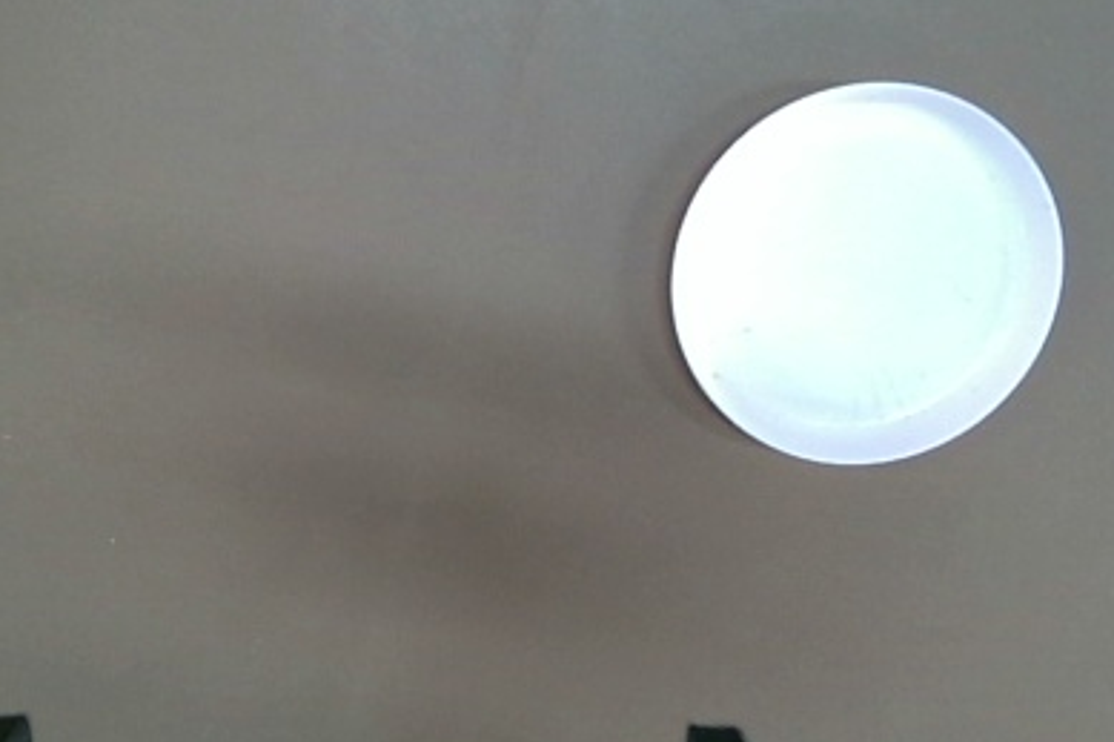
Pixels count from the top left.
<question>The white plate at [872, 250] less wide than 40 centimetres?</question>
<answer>yes</answer>
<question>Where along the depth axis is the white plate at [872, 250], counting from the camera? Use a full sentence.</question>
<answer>The distance between the lens and the white plate at [872, 250] is 541 millimetres.</answer>
